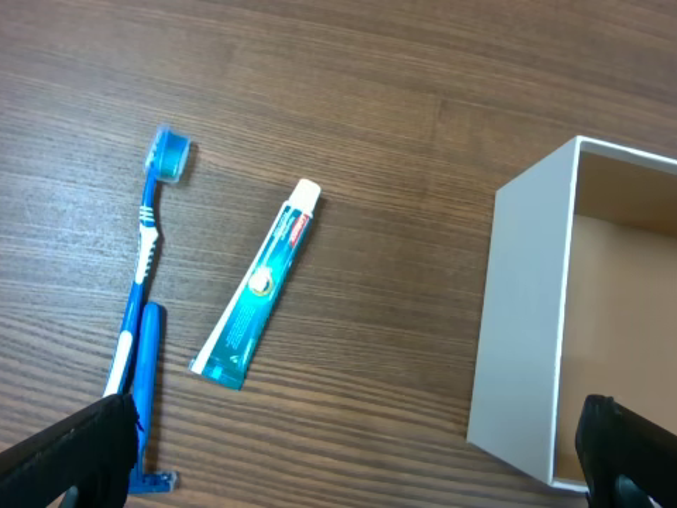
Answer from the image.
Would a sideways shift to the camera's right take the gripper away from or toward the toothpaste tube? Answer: away from
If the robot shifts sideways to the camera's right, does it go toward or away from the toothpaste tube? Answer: away from
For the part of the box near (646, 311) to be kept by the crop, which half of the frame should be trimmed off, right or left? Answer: left
